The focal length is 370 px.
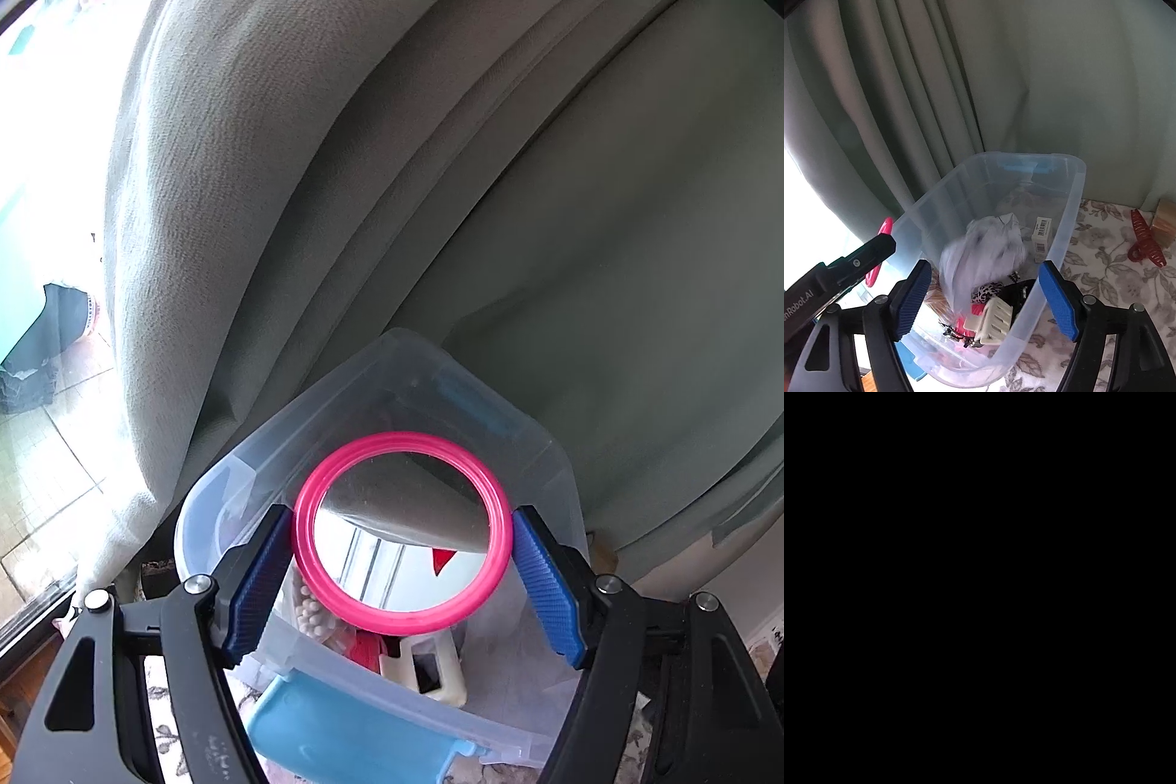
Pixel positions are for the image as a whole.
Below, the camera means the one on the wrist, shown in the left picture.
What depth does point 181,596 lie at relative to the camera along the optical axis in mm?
61

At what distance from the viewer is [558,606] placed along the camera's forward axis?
0.221 ft

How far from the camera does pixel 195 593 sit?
62 mm

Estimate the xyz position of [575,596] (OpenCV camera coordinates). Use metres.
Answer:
(0.039, 0.043, 0.063)

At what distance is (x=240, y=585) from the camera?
6.8 cm

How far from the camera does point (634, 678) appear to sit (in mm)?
38

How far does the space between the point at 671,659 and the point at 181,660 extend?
100mm

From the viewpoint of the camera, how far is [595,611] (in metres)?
0.06

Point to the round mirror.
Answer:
(399, 534)

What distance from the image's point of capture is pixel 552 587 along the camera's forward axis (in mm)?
72

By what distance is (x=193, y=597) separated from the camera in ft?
0.20

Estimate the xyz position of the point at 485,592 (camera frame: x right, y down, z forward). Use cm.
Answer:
(2.8, 5.9, 9.6)

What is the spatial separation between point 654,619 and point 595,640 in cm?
1.8

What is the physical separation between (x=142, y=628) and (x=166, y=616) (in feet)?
0.03
